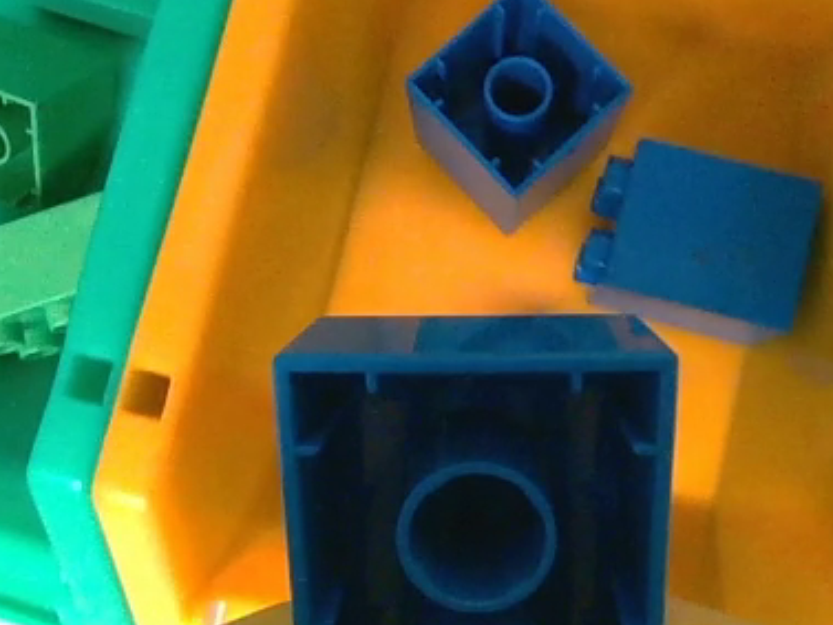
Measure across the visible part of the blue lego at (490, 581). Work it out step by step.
Actual size ≈ 3.0 cm
Edges: (292, 581), (663, 581)
Apparent size = 663 - 292 = 371 px
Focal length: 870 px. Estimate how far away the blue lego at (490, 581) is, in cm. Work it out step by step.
Depth = focal length · actual size / apparent size = 870 · 3.0 / 371 = 7.0 cm
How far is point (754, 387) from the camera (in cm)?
19.1
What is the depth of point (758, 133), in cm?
20.6
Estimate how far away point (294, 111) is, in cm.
14.7
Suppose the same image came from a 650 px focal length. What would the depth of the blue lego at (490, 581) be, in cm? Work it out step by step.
Depth = focal length · actual size / apparent size = 650 · 3.0 / 371 = 5.3 cm
